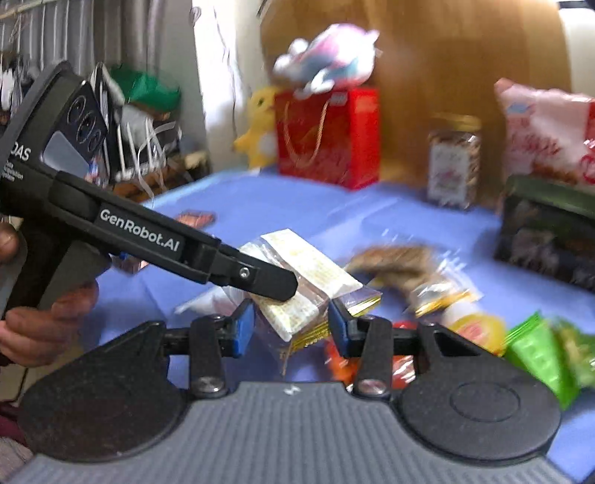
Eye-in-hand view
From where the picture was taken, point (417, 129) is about 0.48 meters away.
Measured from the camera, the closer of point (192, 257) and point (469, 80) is point (192, 257).
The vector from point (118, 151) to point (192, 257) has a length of 0.81 meters.
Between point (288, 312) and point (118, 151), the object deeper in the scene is point (118, 151).
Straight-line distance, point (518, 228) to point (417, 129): 0.34 meters.
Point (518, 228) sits 0.21 meters from the camera.
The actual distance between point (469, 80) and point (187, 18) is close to 0.82 meters.
